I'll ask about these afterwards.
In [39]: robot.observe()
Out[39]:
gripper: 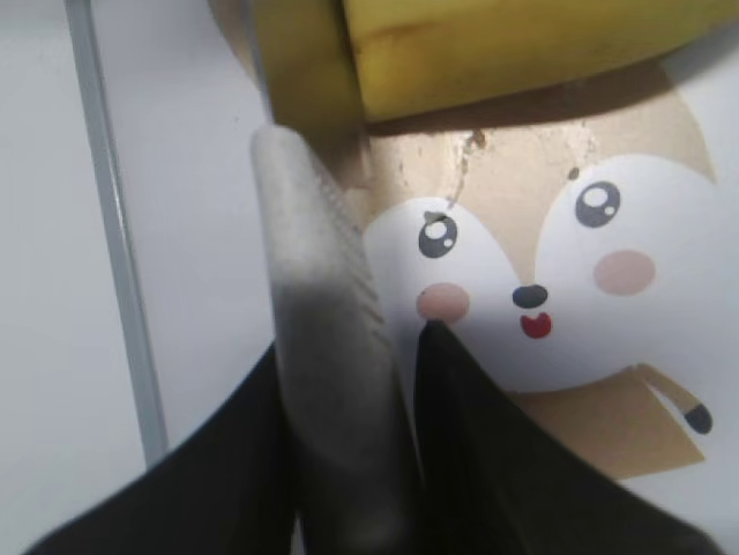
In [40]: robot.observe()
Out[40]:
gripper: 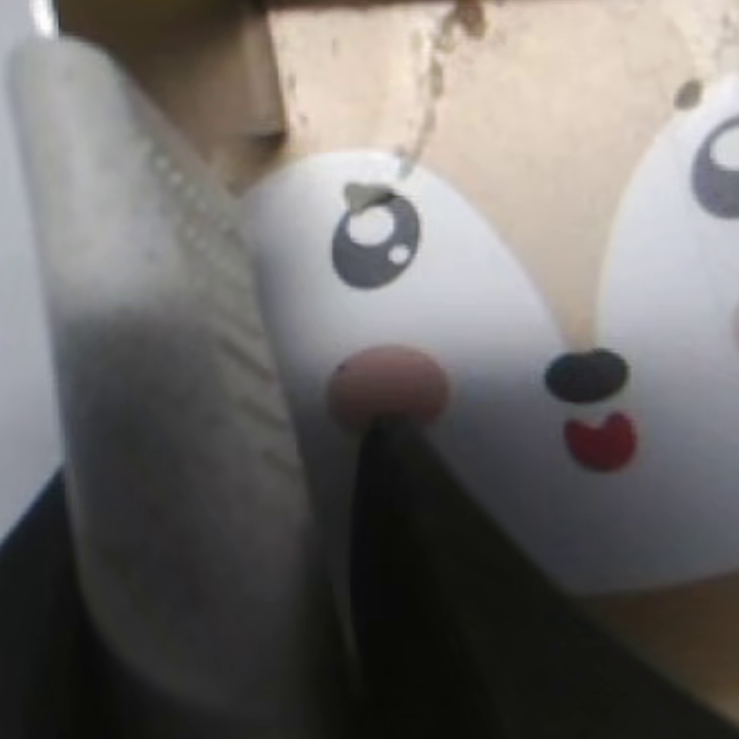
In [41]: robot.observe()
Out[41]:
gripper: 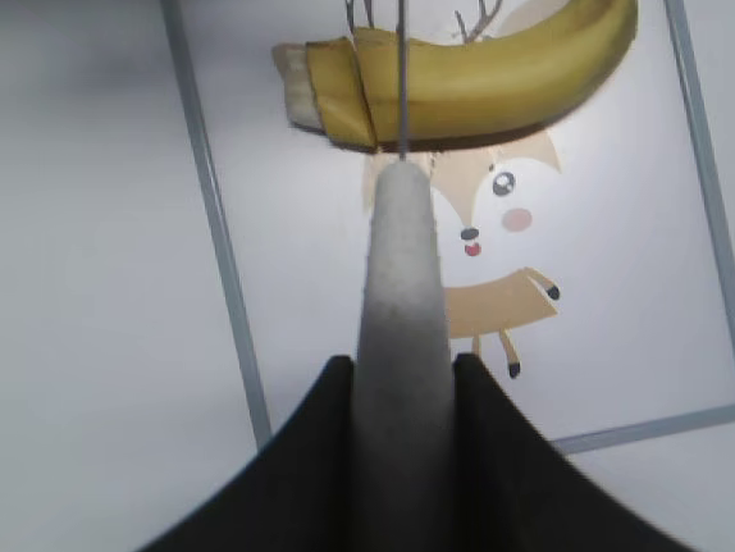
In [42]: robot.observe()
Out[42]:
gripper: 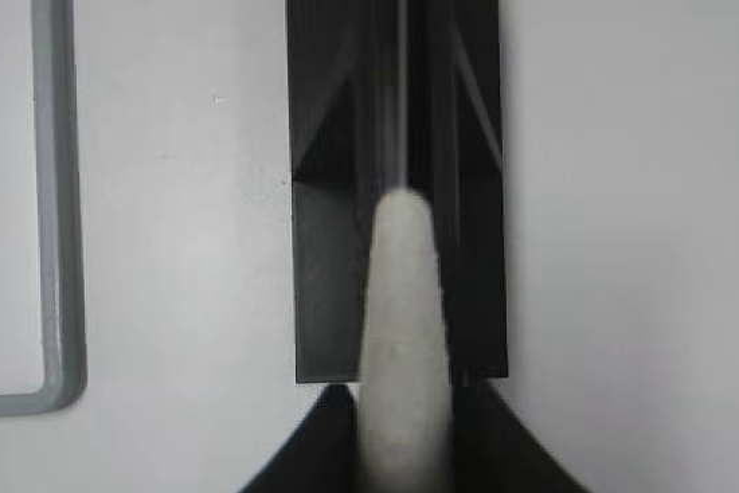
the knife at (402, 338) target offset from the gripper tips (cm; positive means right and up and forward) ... -0.1, 2.1, -0.2
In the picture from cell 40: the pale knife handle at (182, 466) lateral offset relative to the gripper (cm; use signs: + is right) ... -0.6
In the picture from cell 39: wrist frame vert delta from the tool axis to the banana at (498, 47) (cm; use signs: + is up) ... 6.4
